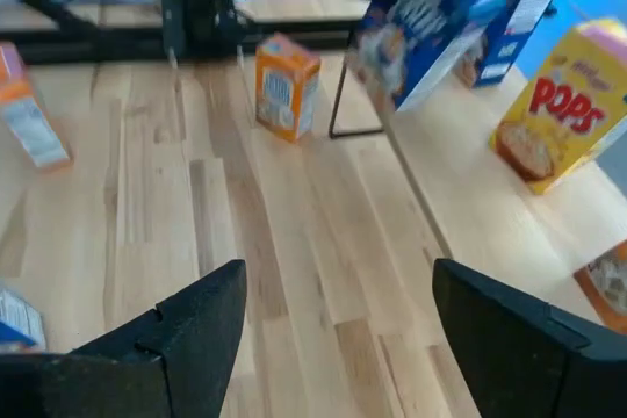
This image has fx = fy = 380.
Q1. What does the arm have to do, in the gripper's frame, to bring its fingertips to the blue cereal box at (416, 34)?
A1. right by 7.0 centimeters; up by 8.0 centimeters; forward by 21.4 centimeters

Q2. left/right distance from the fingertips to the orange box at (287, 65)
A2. left by 3.7 centimeters

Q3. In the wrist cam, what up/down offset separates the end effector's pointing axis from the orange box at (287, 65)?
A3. up by 5.9 centimeters

